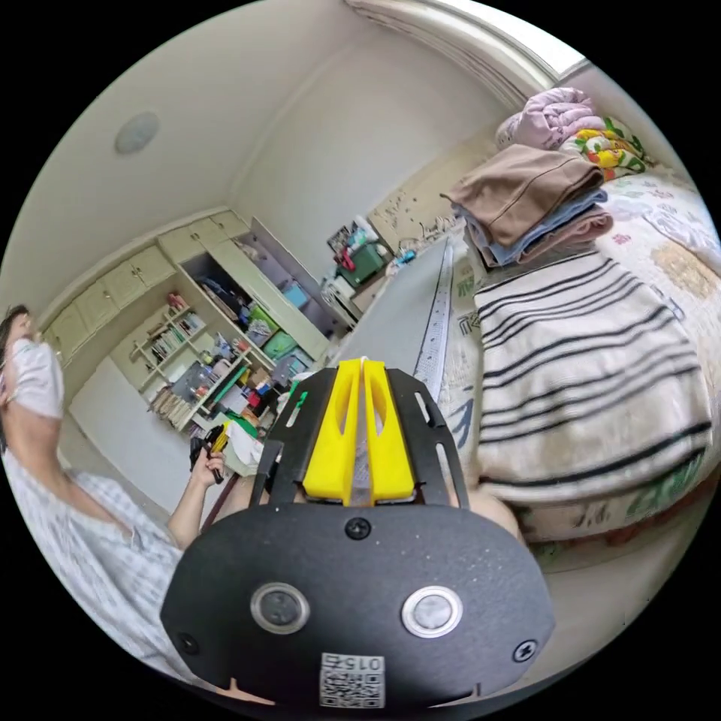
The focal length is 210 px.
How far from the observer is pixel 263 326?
2463 mm

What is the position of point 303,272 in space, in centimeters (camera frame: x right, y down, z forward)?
(-81.4, -132.6, 287.9)

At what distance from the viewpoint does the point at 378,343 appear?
0.657 meters

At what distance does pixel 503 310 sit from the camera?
0.291 m

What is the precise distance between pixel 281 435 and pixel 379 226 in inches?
99.33

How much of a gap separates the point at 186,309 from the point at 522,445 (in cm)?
318.4

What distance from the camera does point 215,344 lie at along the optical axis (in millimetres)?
2399

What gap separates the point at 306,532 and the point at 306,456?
0.091ft

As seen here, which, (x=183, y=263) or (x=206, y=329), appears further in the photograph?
(x=206, y=329)

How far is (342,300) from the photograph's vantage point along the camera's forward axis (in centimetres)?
237.2

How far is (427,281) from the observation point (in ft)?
2.620

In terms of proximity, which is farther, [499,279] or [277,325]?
[277,325]

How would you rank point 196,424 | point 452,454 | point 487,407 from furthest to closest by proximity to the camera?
1. point 196,424
2. point 487,407
3. point 452,454

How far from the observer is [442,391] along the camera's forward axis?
12.46 inches

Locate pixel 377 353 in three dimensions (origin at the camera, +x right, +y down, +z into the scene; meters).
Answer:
(0.055, -0.026, 0.603)

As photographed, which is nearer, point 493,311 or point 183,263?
point 493,311

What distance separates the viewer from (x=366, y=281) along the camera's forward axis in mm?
2268

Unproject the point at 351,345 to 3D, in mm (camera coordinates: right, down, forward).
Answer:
(-30, -68, 860)

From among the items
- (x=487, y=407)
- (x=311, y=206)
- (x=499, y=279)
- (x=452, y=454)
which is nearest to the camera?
(x=452, y=454)

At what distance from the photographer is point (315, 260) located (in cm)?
271.0

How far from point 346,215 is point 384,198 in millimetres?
502

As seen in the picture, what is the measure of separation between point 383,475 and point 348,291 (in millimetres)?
2478

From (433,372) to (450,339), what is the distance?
0.094m
